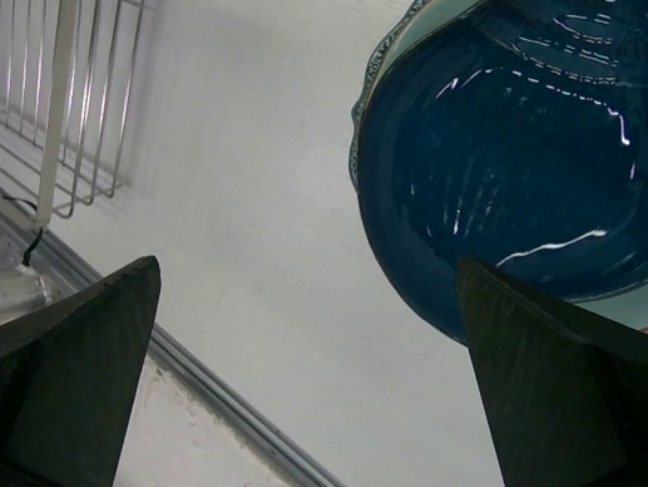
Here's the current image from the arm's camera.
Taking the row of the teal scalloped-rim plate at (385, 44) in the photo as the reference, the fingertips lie below it.
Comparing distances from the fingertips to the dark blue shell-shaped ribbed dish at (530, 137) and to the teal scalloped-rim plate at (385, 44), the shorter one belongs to the dark blue shell-shaped ribbed dish.
